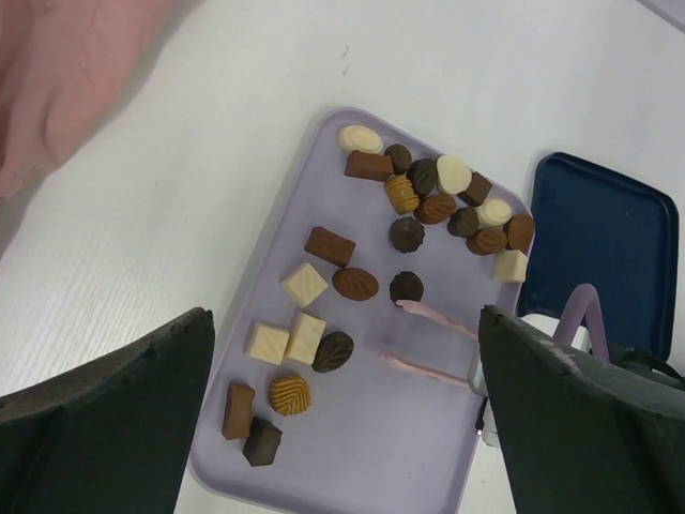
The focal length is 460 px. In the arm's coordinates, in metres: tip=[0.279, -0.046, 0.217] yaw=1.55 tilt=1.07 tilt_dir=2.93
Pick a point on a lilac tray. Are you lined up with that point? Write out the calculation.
Lilac tray: at (379, 444)
Where the gripper would land if it went straight down: (258, 325)
Error right in the image ≈ 0.098 m
Error up in the image ≈ -0.093 m
Image right, in the arm's axes = (cos(yaw), sin(yaw)) = (cos(1.55), sin(1.55)) = (0.021, 1.000)
Image up, in the arm's axes = (-sin(yaw), cos(yaw)) = (-1.000, 0.021)
Move = error right * image right + error up * image up = 0.098 * (0.021, 1.000) + (-0.093) * (-1.000, 0.021) = (0.095, 0.096) m
Target = tip + move = (0.279, -0.046) + (0.095, 0.096) = (0.374, 0.050) m
Length of the move = sqrt(0.095^2 + 0.096^2) = 0.135 m
Lined up (within 0.02 m)? 0.135 >= 0.02, so no
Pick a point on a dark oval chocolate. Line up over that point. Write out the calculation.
Dark oval chocolate: at (354, 283)
Where the gripper would land if it went straight down: (258, 325)
Error right in the image ≈ 0.072 m
Error up in the image ≈ 0.032 m
Image right, in the arm's axes = (cos(yaw), sin(yaw)) = (cos(1.55), sin(1.55)) = (0.021, 1.000)
Image up, in the arm's axes = (-sin(yaw), cos(yaw)) = (-1.000, 0.021)
Move = error right * image right + error up * image up = 0.072 * (0.021, 1.000) + 0.032 * (-1.000, 0.021) = (-0.030, 0.073) m
Target = tip + move = (0.279, -0.046) + (-0.030, 0.073) = (0.249, 0.027) m
Length of the move = sqrt((-0.030)^2 + 0.073^2) = 0.079 m
Lined up to begin with (within 0.02 m)? 0.079 >= 0.02, so no
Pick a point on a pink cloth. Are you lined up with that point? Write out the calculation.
Pink cloth: at (11, 69)
Where the gripper would land if it went straight down: (258, 325)
Error right in the image ≈ -0.156 m
Error up in the image ≈ 0.154 m
Image right, in the arm's axes = (cos(yaw), sin(yaw)) = (cos(1.55), sin(1.55)) = (0.021, 1.000)
Image up, in the arm's axes = (-sin(yaw), cos(yaw)) = (-1.000, 0.021)
Move = error right * image right + error up * image up = -0.156 * (0.021, 1.000) + 0.154 * (-1.000, 0.021) = (-0.157, -0.153) m
Target = tip + move = (0.279, -0.046) + (-0.157, -0.153) = (0.122, -0.199) m
Length of the move = sqrt((-0.157)^2 + (-0.153)^2) = 0.219 m
Lined up (within 0.02 m)? 0.219 >= 0.02, so no
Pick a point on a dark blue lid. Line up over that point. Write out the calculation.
Dark blue lid: at (606, 220)
Where the gripper would land if it went straight down: (258, 325)
Error right in the image ≈ 0.350 m
Error up in the image ≈ 0.104 m
Image right, in the arm's axes = (cos(yaw), sin(yaw)) = (cos(1.55), sin(1.55)) = (0.021, 1.000)
Image up, in the arm's axes = (-sin(yaw), cos(yaw)) = (-1.000, 0.021)
Move = error right * image right + error up * image up = 0.350 * (0.021, 1.000) + 0.104 * (-1.000, 0.021) = (-0.097, 0.352) m
Target = tip + move = (0.279, -0.046) + (-0.097, 0.352) = (0.182, 0.306) m
Length of the move = sqrt((-0.097)^2 + 0.352^2) = 0.365 m
Lined up to begin with (within 0.02 m)? 0.365 >= 0.02, so no
